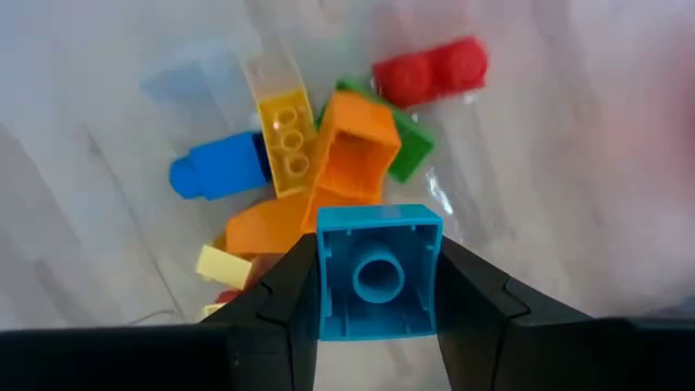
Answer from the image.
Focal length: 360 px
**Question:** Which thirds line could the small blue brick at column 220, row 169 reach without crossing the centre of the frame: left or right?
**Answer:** left

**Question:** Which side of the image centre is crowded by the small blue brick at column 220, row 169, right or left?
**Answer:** left

